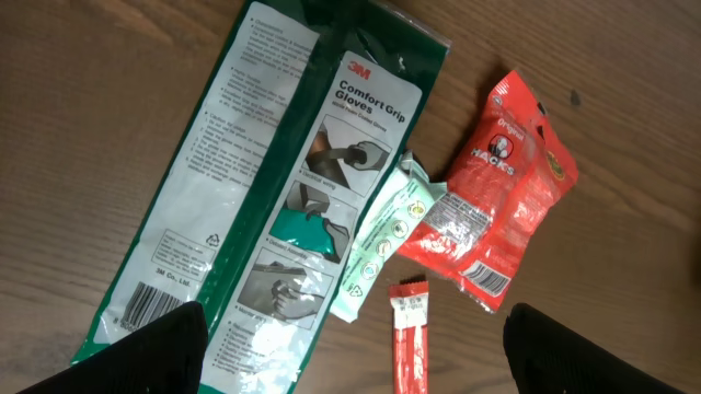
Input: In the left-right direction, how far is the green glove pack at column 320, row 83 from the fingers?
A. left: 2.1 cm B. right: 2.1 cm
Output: A
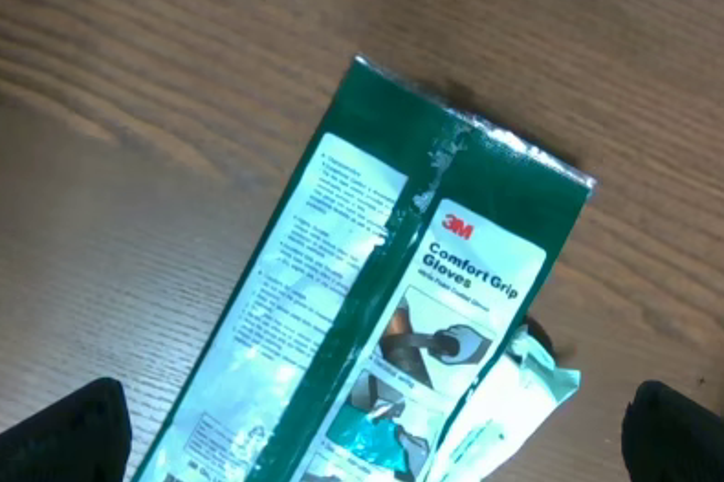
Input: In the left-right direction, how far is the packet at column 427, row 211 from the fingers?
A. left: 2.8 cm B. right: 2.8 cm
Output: B
